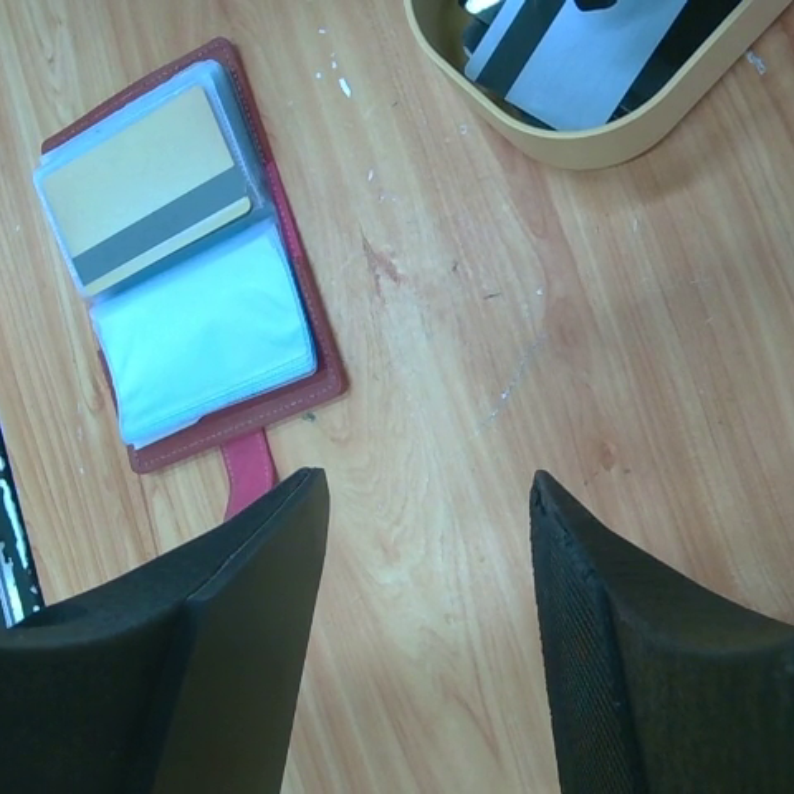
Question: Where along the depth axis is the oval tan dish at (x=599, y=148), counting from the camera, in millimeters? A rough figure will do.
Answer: About 223 millimeters

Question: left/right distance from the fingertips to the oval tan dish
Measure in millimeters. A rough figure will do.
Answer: Right 52 millimeters

